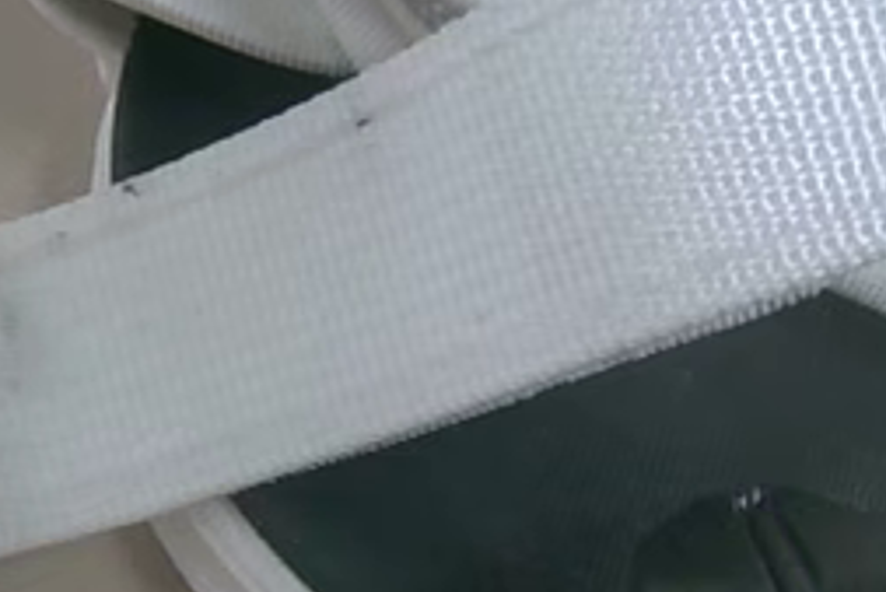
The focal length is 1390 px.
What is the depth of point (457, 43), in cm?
9.0
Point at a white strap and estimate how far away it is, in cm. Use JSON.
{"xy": [800, 78], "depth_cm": 9.0}
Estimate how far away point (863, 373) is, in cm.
11.2
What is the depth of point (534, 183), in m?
0.090
